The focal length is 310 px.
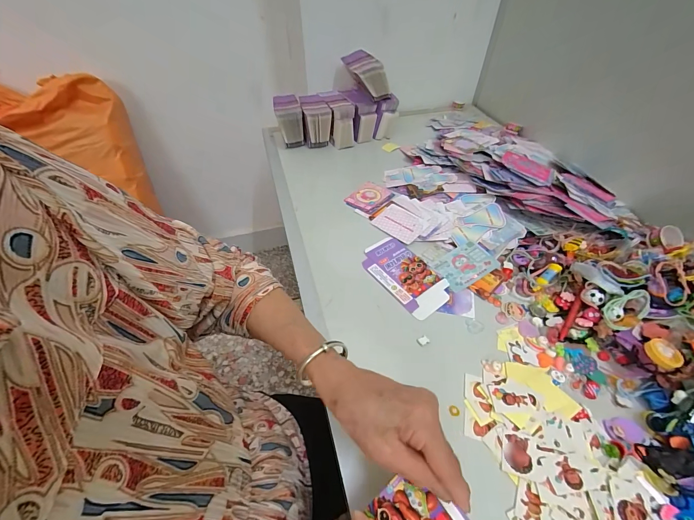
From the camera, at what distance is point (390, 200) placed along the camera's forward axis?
604mm

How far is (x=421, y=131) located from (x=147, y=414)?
0.873m

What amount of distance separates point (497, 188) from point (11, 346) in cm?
62.1

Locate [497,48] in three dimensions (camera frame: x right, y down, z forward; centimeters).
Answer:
(46.4, -65.5, 94.5)

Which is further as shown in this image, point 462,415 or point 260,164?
point 260,164

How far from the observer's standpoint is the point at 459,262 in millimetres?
487

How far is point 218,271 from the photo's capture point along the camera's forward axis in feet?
0.989

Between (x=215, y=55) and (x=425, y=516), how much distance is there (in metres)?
1.218

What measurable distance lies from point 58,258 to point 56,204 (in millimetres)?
27

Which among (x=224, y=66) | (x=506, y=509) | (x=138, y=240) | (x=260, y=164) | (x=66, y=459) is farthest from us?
(x=260, y=164)

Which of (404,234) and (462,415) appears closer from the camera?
(462,415)

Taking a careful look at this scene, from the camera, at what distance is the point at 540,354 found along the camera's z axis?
0.386 metres

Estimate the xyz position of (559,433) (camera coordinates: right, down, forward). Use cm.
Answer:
(22.5, 18.4, 32.3)

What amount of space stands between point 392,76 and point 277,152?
0.666m

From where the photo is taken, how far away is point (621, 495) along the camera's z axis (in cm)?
28.7

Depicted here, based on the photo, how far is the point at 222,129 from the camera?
122.4cm

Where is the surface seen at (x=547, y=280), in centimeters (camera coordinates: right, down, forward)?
(28.7, 2.9, 43.8)

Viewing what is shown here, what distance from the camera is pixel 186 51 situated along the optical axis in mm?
965

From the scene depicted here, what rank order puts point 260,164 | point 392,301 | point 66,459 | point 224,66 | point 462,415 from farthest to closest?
point 260,164 > point 224,66 > point 392,301 > point 462,415 > point 66,459

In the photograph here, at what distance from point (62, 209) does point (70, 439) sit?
0.367 feet

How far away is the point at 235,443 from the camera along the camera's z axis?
0.252 meters

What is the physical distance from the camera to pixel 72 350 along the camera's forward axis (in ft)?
0.494

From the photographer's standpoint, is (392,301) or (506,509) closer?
(506,509)
